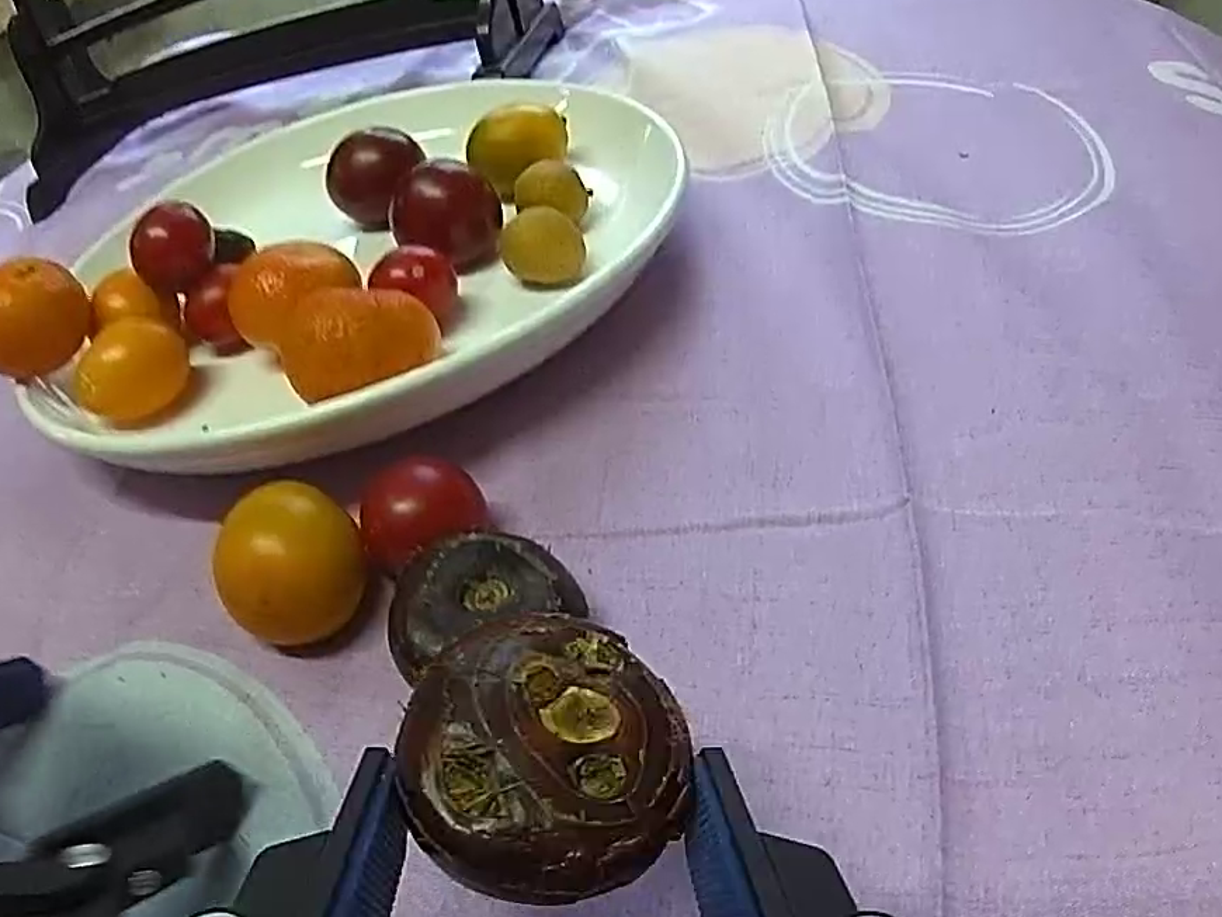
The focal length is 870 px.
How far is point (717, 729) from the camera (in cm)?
17.2
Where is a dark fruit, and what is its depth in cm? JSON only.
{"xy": [547, 784], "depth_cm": 10.6}
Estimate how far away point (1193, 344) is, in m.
0.203
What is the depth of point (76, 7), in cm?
101.9
